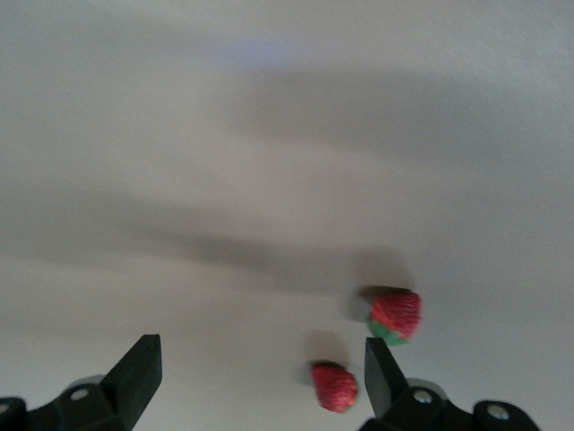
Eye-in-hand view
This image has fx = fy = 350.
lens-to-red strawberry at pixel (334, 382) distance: 10 inches
